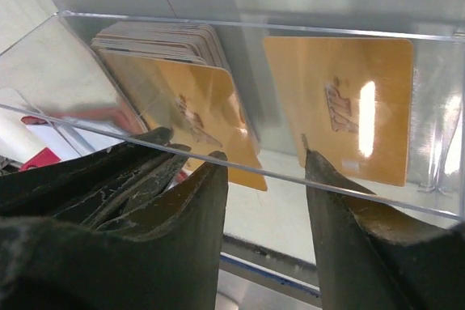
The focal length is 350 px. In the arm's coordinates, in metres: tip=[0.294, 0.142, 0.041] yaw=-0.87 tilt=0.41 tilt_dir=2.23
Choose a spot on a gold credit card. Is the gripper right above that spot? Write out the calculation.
Gold credit card: at (341, 75)
Where the gripper would land: (287, 117)
Offset right in the image ≈ 0.021 m
Offset up in the image ≈ 0.036 m
Image right, in the arm's axes = (cos(yaw), sin(yaw)) = (cos(-0.87), sin(-0.87)) = (0.645, -0.764)
Image up, in the arm's axes = (-sin(yaw), cos(yaw)) = (0.764, 0.645)
Move = offset right * image right + offset up * image up = 0.021 * (0.645, -0.764) + 0.036 * (0.764, 0.645) = (0.041, 0.007) m
Target = tip + move = (0.294, 0.142) + (0.041, 0.007) = (0.335, 0.149) m
Length of the move = sqrt(0.041^2 + 0.007^2) = 0.042 m
Lined up (within 0.02 m)? 0.042 >= 0.02, so no
